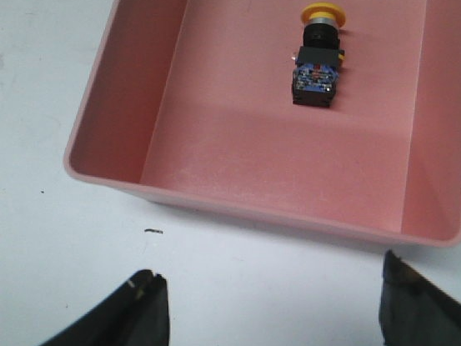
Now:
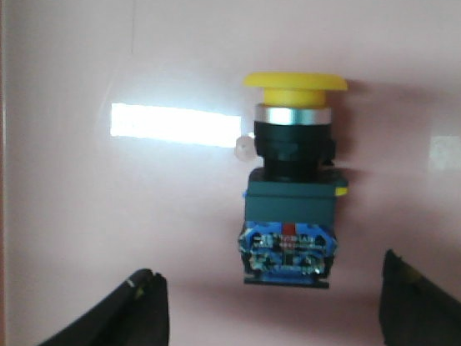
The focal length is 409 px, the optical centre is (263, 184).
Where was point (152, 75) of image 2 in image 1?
[253, 21]
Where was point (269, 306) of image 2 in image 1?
[299, 132]
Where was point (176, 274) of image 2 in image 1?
[251, 112]
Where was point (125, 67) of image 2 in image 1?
[241, 17]
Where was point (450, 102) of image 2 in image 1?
[391, 44]
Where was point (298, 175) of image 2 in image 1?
[322, 47]
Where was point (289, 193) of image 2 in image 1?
[318, 52]
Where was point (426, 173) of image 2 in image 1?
[380, 73]
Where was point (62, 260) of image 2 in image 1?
[192, 100]
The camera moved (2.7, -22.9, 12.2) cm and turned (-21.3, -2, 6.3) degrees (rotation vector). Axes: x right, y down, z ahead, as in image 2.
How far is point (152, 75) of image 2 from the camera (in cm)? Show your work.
In image 1: (253, 21)
Lens distortion: small
Without the rotation = (253, 21) rotated by (21.3, 2, -6.3) degrees = (234, -195)
Parallax in y = -195 − 75 = -270 px
Pixels from centre = -195 − 184 = -379 px
Depth = (focal length × move down − pixels from centre × move ahead) ÷ parallax = (409 × (-22.9) − (-379) × 12.2) ÷ (-270) = (-9366.1 − (-4623.8)) ÷ (-270) = -4742.3 ÷ (-270) = 17.6 cm
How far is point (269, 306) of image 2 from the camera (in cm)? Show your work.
In image 1: (299, 132)
Lens distortion: small
Without the rotation = (299, 132) rotated by (21.3, 2, -6.3) degrees = (303, -44)
Parallax in y = -44 − 306 = -350 px
Pixels from centre = -44 − 184 = -228 px
Depth = (focal length × move down − pixels from centre × move ahead) ÷ parallax = (409 × (-22.9) − (-228) × 12.2) ÷ (-350) = (-9366.1 − (-2781.6)) ÷ (-350) = -6584.5 ÷ (-350) = 18.8 cm
